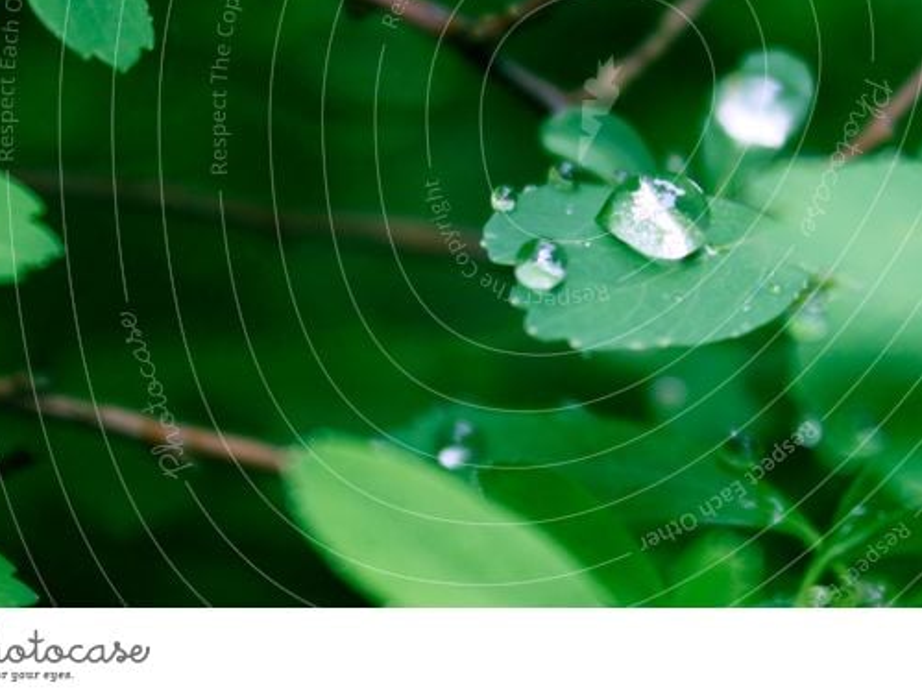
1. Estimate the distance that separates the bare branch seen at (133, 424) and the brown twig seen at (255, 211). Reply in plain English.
Around 1.9 centimetres.
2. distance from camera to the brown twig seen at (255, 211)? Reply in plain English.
14.3 centimetres, roughly.
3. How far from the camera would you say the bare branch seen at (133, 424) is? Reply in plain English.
13.4 centimetres from the camera.
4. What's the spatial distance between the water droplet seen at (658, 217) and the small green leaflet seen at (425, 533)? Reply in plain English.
It's about 2.2 centimetres.
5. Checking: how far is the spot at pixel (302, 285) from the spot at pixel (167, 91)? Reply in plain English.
~1.7 centimetres
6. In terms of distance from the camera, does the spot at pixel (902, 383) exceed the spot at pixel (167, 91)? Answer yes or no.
no
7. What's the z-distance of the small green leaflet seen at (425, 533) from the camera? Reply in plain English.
Maybe 10.7 centimetres.
